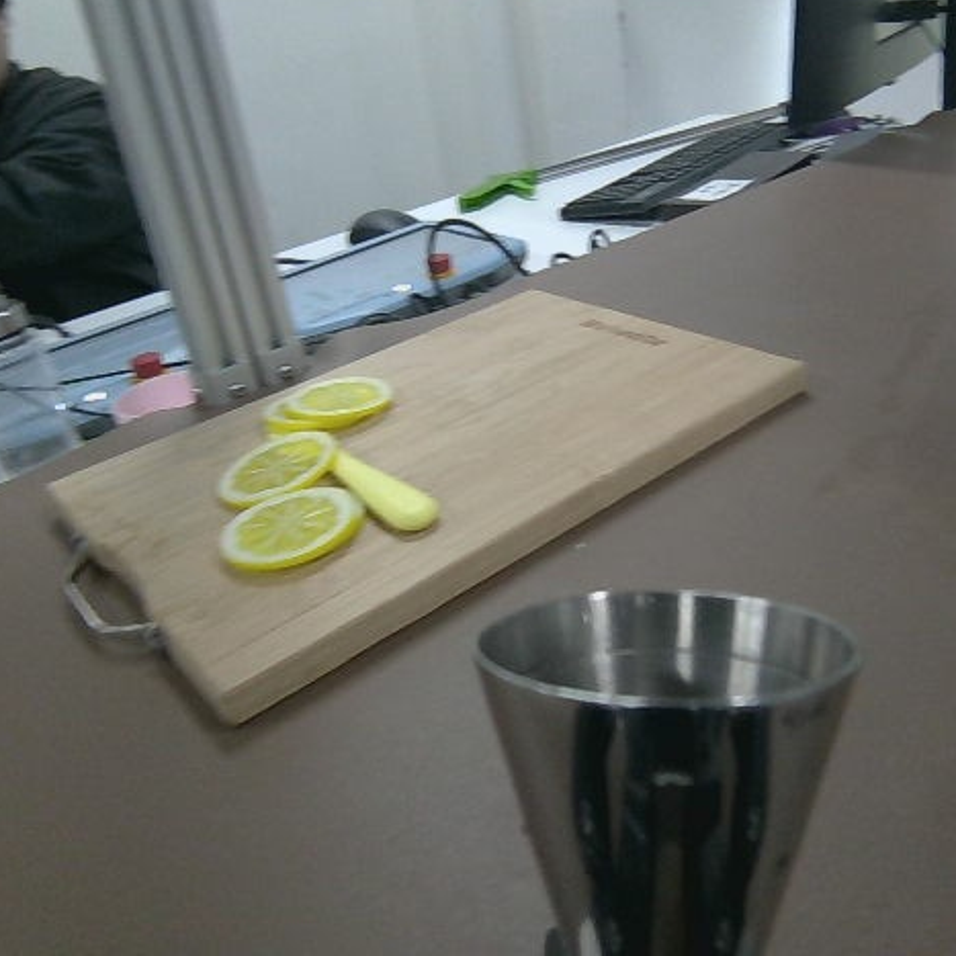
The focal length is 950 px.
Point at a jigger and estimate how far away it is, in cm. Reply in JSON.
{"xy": [668, 719], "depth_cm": 10.1}
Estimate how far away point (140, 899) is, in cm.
29.5
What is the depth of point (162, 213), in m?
0.535
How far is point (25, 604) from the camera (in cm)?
43.0
